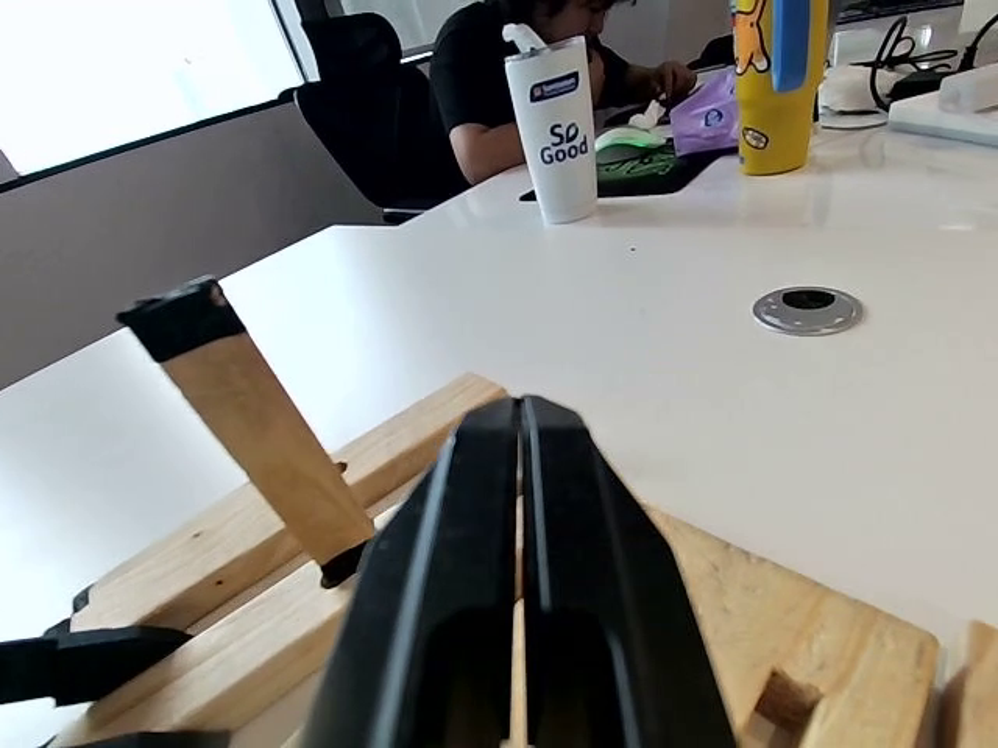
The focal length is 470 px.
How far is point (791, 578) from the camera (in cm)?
13.2
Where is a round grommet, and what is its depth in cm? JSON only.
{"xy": [805, 309], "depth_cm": 26.6}
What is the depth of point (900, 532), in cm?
15.7
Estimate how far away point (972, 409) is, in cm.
18.7
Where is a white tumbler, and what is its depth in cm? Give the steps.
Position in the image: (555, 111)
Opposite edges: (518, 125), (593, 117)
Apparent size = √((593 − 518)² + (125 − 117)²) = 75 px
Real size ≈ 7.8 cm
Distance from the camera = focal length × real size / apparent size = 470 × 7.8 / 75 = 48.9 cm
